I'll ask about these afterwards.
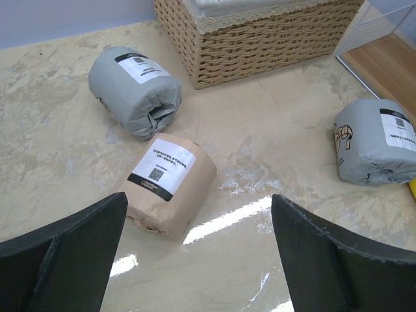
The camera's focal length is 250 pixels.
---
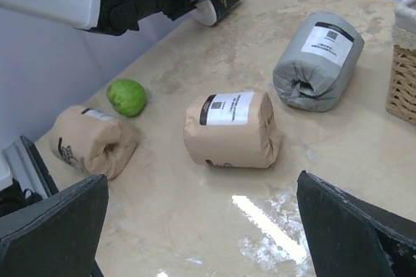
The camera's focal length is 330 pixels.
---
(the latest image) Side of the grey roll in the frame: right.
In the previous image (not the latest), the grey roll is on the left.
